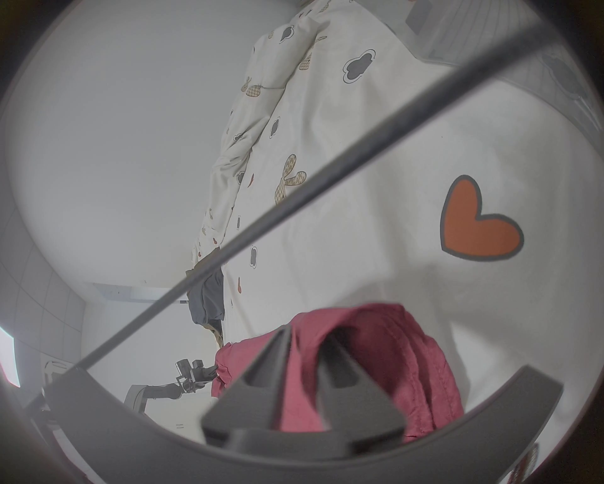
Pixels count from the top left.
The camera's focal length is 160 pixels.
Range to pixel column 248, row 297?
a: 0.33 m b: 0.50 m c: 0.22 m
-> a: 0.33 m
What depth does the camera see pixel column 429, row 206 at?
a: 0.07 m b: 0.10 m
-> a: 0.07 m
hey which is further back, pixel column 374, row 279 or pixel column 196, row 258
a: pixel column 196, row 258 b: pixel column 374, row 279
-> a: pixel column 196, row 258
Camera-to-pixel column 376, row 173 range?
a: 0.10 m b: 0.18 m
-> a: 0.10 m
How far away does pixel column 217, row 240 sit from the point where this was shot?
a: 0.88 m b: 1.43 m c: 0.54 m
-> a: 0.88 m
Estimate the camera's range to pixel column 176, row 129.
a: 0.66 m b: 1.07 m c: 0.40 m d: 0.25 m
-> a: 0.66 m
